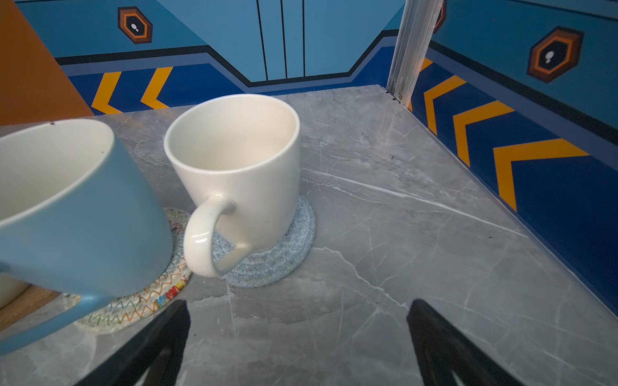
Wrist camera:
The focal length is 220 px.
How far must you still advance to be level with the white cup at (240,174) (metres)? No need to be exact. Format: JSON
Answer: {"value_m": 0.04}
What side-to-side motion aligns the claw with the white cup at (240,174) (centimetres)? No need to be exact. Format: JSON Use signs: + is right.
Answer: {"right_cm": -3}
